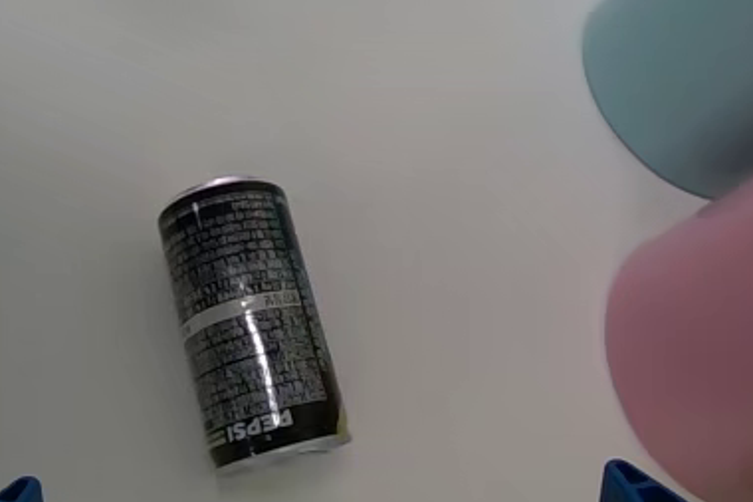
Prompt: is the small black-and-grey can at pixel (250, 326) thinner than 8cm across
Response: Yes

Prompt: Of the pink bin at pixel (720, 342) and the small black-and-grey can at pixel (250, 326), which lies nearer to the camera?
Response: the small black-and-grey can

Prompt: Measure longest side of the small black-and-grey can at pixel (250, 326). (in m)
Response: Roughly 0.101m at its longest.

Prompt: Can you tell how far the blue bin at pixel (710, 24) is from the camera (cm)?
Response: That's 36.9cm.

